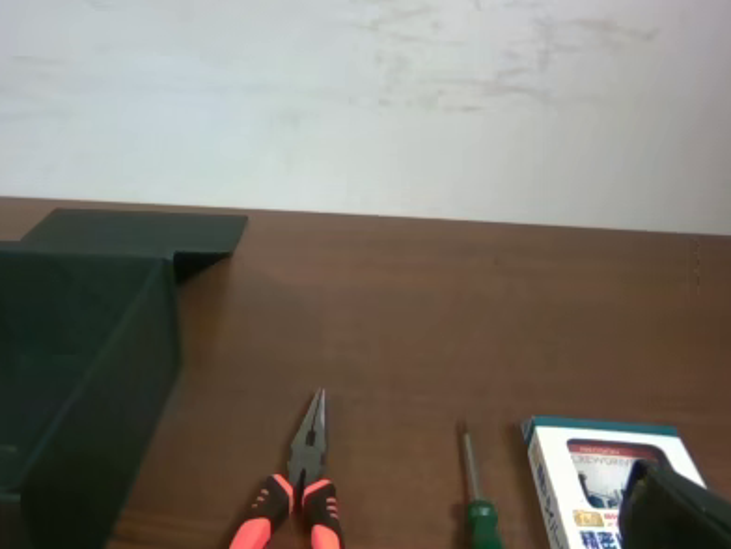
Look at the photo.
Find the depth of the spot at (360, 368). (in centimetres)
40.7 cm.
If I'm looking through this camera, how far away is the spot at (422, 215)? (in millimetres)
632 mm.
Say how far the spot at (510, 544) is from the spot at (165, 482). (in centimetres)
17.6 cm.
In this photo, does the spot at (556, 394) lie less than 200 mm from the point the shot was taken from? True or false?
False.
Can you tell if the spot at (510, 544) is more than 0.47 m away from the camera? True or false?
False.
